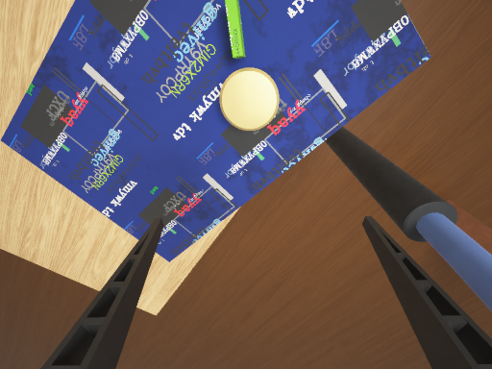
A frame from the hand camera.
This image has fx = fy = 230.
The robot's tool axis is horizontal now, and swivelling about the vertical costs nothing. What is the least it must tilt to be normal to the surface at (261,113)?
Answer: 90 deg
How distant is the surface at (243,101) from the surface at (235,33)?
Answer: 81 mm
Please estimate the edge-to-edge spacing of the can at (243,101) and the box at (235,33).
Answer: 13 mm
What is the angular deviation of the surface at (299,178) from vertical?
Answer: 90 deg
